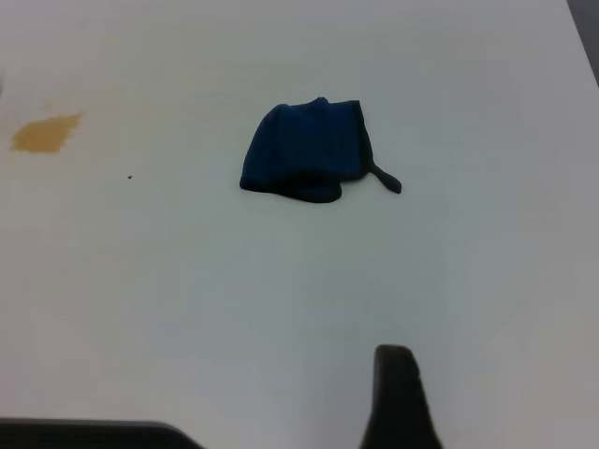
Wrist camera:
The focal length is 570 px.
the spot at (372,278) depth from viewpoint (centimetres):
52.9
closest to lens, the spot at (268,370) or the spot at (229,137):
spot at (268,370)
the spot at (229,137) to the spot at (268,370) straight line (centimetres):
26.3
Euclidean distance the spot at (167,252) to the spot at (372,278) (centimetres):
19.5
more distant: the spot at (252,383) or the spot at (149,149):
spot at (149,149)
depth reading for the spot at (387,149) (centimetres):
61.1
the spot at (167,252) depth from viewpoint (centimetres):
54.3
